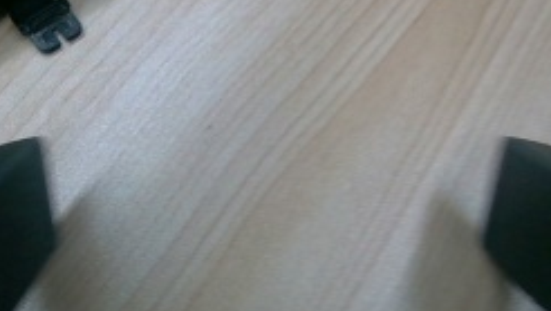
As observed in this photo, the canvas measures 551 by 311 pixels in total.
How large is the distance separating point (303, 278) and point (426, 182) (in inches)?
1.37

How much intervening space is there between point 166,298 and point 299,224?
0.101ft

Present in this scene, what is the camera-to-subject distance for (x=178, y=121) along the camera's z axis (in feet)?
0.355

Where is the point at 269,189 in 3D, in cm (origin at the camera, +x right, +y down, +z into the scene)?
(-0.1, 0.7, 10.4)

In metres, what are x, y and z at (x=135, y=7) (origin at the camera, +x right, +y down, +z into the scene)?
(-0.035, -0.037, 0.119)

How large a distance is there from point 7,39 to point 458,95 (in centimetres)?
10.8

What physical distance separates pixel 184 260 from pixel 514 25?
9.9 cm

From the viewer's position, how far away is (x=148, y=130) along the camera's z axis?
4.20 inches

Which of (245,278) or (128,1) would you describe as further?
(128,1)

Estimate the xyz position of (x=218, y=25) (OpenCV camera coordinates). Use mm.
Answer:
(-14, -32, 119)

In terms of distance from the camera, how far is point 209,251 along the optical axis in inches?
3.85

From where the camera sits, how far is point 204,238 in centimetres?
9.9

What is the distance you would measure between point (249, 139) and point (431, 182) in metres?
0.041

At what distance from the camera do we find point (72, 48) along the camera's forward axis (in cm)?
11.3

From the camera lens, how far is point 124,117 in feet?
0.353

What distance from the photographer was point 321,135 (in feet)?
0.362

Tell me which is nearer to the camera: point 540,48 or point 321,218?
point 321,218

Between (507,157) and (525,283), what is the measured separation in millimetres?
21

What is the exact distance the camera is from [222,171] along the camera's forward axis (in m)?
0.105

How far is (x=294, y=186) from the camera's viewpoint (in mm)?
105
